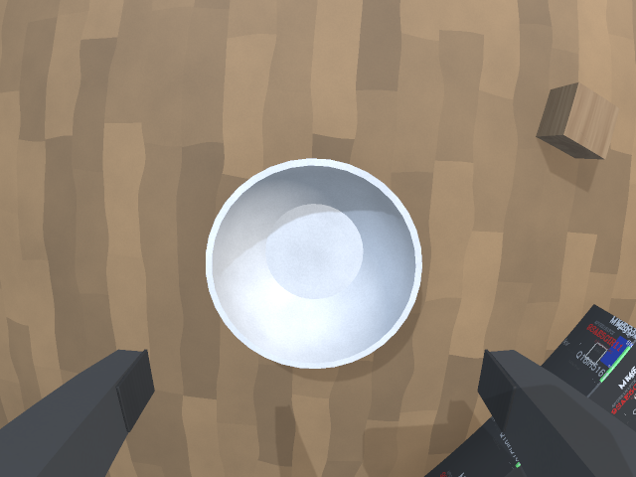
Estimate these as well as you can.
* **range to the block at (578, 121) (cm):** 18.2
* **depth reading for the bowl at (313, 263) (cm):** 22.2
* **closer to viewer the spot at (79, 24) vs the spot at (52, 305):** spot at (79, 24)
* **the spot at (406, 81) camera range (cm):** 20.8
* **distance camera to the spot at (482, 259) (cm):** 22.6
